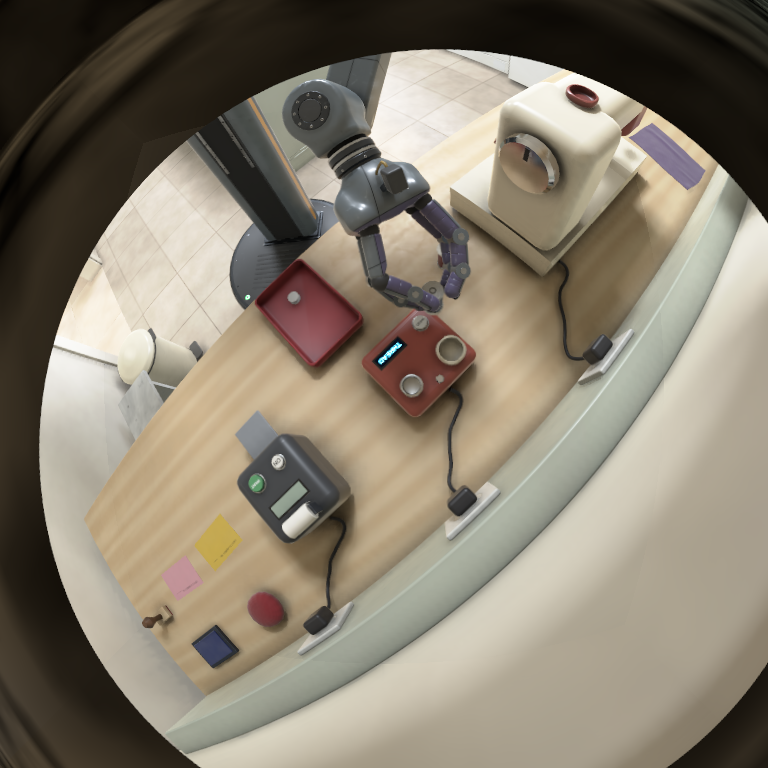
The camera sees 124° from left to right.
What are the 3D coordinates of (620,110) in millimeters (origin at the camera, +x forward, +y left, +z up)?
(301, -318, 367)

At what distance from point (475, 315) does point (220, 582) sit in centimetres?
66.9

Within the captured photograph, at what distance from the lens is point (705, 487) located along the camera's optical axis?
0.158 meters

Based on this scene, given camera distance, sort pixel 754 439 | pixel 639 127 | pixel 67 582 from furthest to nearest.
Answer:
1. pixel 639 127
2. pixel 67 582
3. pixel 754 439

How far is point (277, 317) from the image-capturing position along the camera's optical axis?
24.25 inches

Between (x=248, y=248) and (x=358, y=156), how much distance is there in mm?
1254

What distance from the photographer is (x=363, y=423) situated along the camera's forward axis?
564 mm

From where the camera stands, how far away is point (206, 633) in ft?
1.721

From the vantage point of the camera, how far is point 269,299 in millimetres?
625

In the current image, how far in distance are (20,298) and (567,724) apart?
0.733ft

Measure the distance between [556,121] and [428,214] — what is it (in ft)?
0.648

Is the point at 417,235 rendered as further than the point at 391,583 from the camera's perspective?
Yes

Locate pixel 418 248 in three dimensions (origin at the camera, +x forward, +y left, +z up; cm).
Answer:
(60.4, -6.2, 24.2)

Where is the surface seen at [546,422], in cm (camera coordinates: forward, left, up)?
(49.2, -24.2, -5.7)

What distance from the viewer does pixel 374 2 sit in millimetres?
14

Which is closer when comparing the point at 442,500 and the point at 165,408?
the point at 442,500

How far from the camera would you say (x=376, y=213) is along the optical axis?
0.351 meters

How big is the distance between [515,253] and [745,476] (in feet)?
1.716

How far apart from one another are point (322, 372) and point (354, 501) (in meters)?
0.218

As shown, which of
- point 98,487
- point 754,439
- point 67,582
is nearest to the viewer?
point 754,439

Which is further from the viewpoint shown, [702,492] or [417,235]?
[417,235]

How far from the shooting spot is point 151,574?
57.2 centimetres

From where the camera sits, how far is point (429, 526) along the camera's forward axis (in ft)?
1.705
